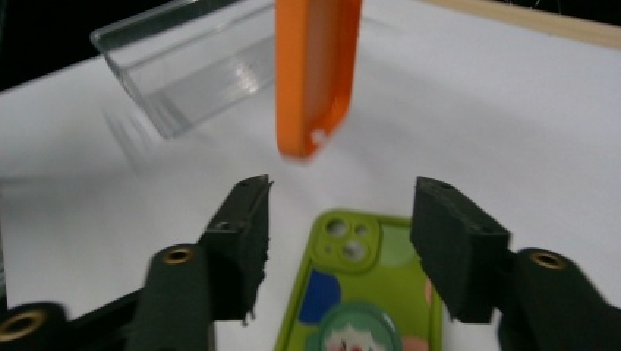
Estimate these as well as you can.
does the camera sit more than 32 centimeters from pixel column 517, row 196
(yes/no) No
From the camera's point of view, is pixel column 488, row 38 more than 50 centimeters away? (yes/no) No
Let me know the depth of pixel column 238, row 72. Along the camera's viewing axis, pixel column 238, row 72 is 34.0 centimeters out.
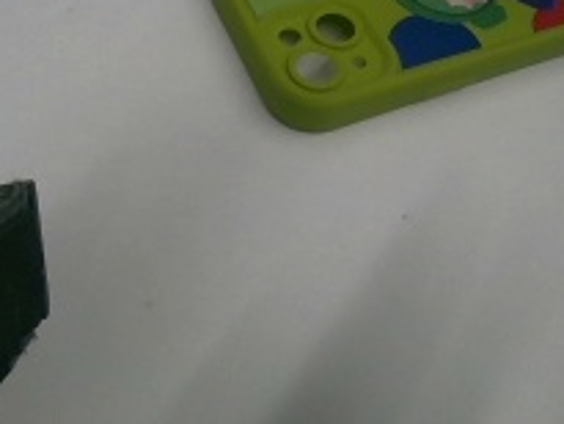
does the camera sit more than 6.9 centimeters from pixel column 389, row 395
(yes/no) Yes
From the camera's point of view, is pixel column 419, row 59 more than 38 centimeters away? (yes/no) No
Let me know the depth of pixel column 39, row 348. Along the camera's viewing axis, pixel column 39, row 348 is 14.1 centimeters out.
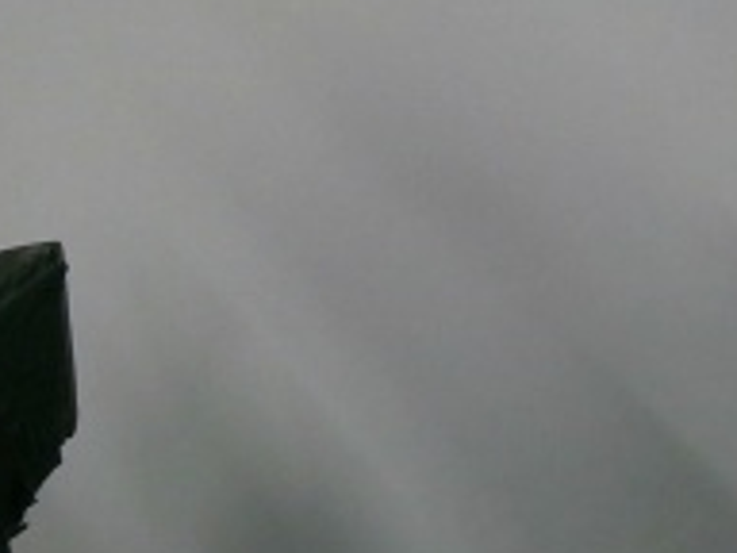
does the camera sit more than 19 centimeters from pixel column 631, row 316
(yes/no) No
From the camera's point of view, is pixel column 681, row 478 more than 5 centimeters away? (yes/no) Yes
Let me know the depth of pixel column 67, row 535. Along the camera's viewing axis, pixel column 67, row 535 is 12.0 centimeters out.
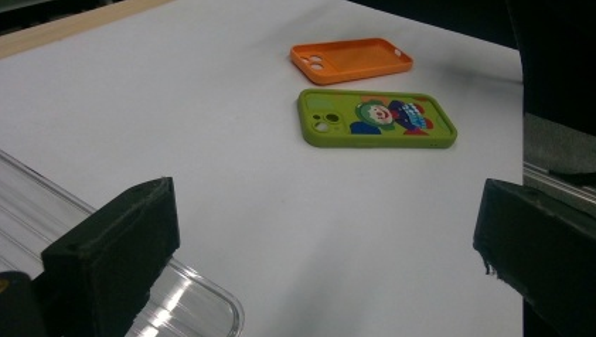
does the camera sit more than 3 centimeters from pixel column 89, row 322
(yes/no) Yes
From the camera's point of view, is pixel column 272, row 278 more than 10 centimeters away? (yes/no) Yes
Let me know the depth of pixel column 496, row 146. Along the camera's viewing axis, pixel column 496, row 146 is 31.0 centimeters out.
